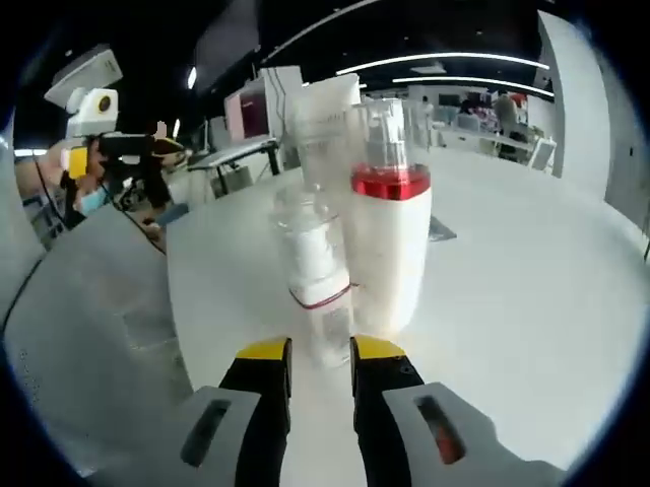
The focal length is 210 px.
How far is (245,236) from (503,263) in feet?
1.300

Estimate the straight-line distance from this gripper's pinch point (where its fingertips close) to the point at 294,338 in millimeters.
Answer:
65

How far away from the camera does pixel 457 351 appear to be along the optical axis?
0.131 meters

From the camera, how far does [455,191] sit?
0.395 m

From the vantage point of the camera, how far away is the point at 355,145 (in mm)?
116

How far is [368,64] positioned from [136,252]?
17.602 ft

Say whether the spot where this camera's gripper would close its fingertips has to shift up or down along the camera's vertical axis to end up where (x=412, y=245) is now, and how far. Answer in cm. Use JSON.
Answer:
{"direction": "up", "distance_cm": 5.5}

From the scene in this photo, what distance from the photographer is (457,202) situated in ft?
1.139

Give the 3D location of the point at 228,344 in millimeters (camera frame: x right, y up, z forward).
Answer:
(-89, -95, 175)

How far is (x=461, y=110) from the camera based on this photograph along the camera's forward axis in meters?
2.946

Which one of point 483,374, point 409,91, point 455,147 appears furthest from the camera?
point 409,91

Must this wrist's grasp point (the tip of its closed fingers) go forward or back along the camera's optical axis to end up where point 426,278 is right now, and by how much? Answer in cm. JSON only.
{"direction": "forward", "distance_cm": 8.0}

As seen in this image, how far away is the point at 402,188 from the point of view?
93 mm

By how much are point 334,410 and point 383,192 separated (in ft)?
0.465

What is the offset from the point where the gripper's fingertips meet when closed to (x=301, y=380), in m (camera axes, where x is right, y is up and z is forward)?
(-0.027, -0.048, 0.012)

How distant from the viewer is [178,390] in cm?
12.9

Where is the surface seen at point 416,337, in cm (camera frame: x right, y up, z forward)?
(7.8, -7.7, 15.3)

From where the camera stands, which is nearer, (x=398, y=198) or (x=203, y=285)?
(x=398, y=198)

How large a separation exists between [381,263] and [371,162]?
57 mm

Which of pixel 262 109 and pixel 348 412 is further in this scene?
pixel 262 109

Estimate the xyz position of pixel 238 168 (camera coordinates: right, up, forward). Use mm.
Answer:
(-764, 693, 1785)

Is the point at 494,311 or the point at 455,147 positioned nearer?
the point at 494,311

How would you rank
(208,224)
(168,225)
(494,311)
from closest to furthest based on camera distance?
(494,311)
(208,224)
(168,225)

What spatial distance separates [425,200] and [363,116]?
5.6 cm

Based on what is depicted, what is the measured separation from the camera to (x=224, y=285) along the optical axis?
254 mm

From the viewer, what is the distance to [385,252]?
0.116m

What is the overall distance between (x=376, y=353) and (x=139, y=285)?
1.248 feet
